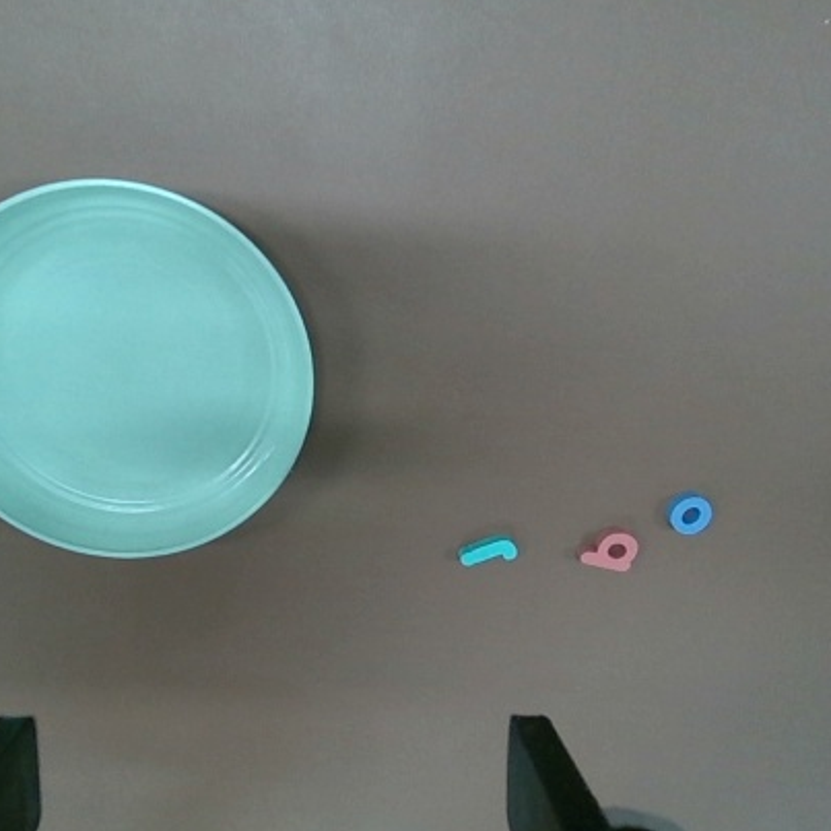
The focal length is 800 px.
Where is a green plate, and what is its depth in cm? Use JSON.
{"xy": [116, 372], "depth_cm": 41.8}
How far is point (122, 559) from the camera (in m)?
0.464
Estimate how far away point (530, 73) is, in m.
0.378
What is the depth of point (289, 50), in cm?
36.9
